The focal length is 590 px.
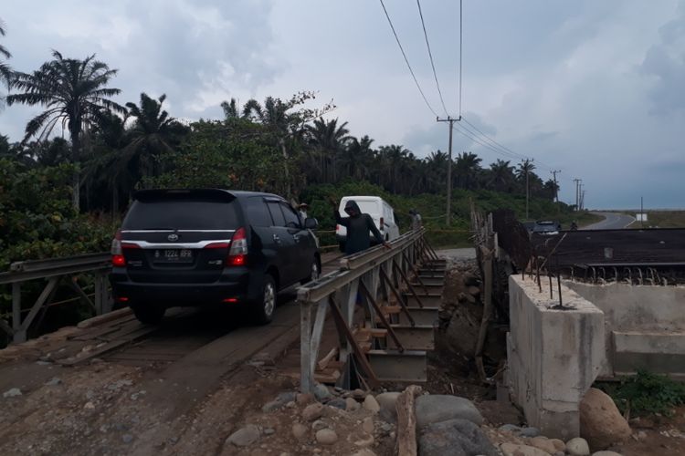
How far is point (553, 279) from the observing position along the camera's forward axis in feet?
22.6

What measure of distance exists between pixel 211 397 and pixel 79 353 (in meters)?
2.14

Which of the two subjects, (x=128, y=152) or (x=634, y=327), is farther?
(x=128, y=152)

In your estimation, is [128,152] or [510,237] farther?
[128,152]

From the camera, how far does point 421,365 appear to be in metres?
6.77

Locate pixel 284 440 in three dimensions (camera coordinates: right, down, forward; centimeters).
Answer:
(-40, 148, 411)

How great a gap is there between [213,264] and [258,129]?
2176 cm

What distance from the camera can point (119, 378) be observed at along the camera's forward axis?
17.7 feet

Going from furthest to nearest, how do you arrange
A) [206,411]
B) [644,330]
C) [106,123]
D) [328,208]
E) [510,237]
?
[106,123] > [328,208] > [510,237] > [644,330] > [206,411]

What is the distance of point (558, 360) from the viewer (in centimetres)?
460

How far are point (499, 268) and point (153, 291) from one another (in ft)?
29.8

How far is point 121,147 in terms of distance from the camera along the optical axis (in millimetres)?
44469

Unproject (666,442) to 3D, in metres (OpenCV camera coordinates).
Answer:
(2.72, 1.80, 4.95)

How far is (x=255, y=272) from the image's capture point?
695cm

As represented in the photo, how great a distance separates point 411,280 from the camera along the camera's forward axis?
540 inches

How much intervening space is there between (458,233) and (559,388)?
101 ft

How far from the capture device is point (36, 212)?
9.48 metres

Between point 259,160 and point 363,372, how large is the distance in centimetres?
1499

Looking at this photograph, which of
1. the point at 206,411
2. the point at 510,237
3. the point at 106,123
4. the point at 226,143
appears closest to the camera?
the point at 206,411

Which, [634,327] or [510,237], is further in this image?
[510,237]

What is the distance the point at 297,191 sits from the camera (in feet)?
91.4

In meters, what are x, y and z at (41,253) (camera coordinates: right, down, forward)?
(-4.30, 0.37, 8.43)

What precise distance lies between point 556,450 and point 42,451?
144 inches
